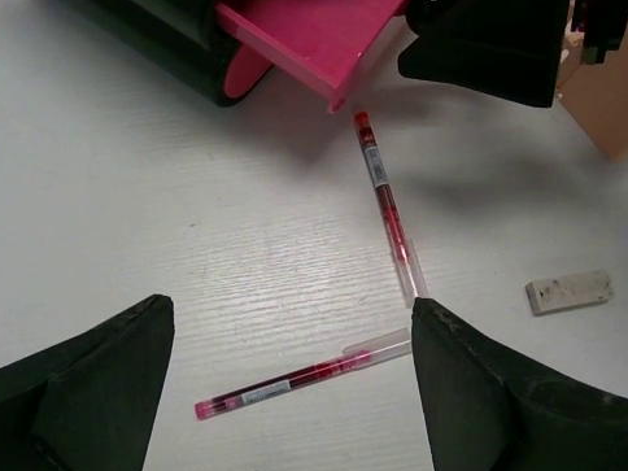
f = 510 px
Question: Relative to the grey eraser, which way, right or left in the camera view, is the gripper's sideways misalignment? Answer in JSON.
Answer: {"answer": "left"}

Question: Which side of centre would the grey eraser appear on in a copy of this photo wrongly mirrored left-to-right once, right or left? Answer in JSON.
Answer: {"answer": "left"}

